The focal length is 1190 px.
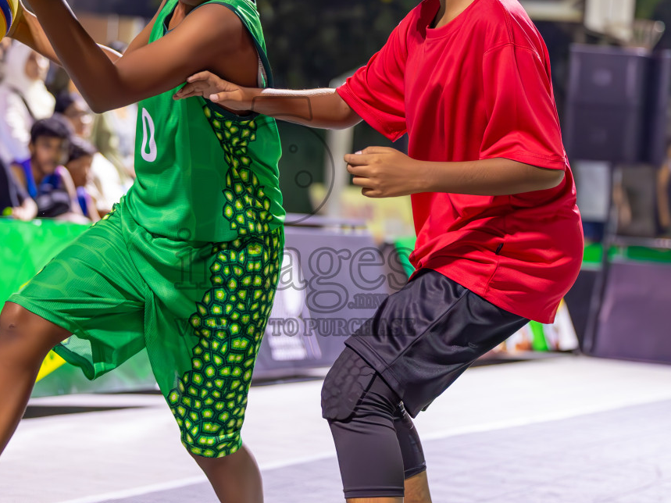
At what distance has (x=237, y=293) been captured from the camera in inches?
127

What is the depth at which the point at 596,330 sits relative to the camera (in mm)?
12203

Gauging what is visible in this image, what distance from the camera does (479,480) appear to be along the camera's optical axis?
5.55 meters

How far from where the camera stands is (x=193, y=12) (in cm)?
301

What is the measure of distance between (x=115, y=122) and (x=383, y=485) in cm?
879

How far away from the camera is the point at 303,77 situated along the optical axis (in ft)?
58.1

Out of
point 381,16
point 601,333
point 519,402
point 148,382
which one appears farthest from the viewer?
point 381,16

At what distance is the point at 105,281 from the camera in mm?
3071

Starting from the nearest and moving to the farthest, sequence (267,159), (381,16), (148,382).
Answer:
1. (267,159)
2. (148,382)
3. (381,16)

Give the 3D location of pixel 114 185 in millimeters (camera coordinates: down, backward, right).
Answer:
(-559, -10063, -1874)

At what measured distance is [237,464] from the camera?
3.31 metres

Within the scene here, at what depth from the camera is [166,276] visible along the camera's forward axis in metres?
3.12

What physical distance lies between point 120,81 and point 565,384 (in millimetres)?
7607

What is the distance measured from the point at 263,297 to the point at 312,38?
1483 cm

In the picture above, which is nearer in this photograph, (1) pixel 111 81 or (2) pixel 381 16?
(1) pixel 111 81

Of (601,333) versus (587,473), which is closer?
(587,473)

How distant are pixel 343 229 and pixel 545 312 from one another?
253 inches

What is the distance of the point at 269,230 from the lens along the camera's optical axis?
331 centimetres

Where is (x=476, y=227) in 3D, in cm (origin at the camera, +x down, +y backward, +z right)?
(-6, -282, 33)

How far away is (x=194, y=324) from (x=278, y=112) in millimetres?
611

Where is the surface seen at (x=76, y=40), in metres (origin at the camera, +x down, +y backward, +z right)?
(-0.47, -2.64, -0.58)

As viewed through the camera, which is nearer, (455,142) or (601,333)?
(455,142)

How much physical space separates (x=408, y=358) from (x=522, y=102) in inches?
25.0
